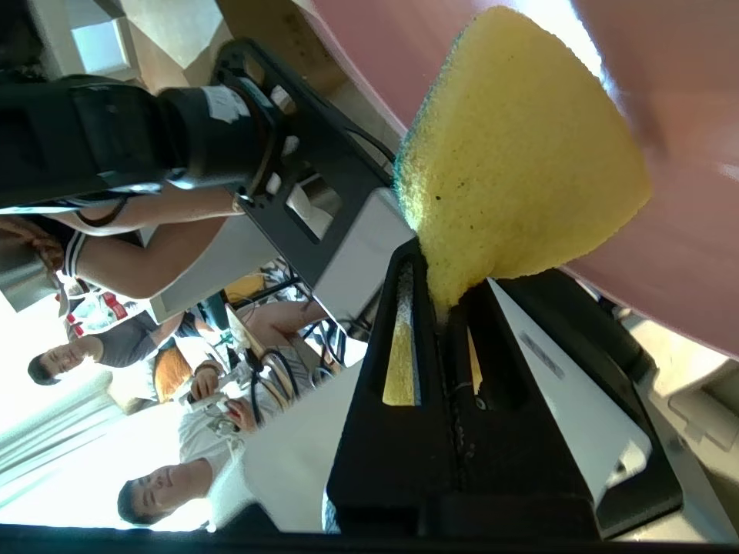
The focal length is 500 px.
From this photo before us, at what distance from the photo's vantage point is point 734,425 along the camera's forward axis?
1150 millimetres

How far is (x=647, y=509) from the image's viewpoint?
336 millimetres

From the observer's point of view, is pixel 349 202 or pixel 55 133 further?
pixel 349 202

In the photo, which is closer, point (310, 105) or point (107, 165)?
point (107, 165)

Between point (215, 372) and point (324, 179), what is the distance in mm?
1864

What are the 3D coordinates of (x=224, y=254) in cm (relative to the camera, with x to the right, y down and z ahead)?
(-46.1, -7.3, 159.0)

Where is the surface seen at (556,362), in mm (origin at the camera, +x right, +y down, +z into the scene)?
(133, 60, 348)

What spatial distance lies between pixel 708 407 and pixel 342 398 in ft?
4.22

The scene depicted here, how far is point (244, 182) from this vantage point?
0.48 m

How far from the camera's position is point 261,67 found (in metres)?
0.45

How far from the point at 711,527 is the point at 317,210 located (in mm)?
380

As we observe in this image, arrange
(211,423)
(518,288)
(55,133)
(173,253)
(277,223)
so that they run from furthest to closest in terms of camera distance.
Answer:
1. (211,423)
2. (173,253)
3. (277,223)
4. (518,288)
5. (55,133)

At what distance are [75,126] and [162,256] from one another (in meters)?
0.99

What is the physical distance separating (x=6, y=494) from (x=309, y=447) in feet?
14.05

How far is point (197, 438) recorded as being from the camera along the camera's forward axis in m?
1.96

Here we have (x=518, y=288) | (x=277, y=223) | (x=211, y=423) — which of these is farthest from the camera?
(x=211, y=423)

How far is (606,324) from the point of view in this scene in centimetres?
43.8

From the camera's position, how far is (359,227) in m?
0.42

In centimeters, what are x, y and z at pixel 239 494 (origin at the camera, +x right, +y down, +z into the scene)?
(-5.2, 8.7, 19.8)

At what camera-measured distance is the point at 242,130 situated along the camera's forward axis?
430mm

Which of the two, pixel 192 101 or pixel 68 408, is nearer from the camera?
pixel 192 101

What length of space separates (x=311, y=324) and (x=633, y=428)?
6.230 ft

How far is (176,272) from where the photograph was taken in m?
1.30
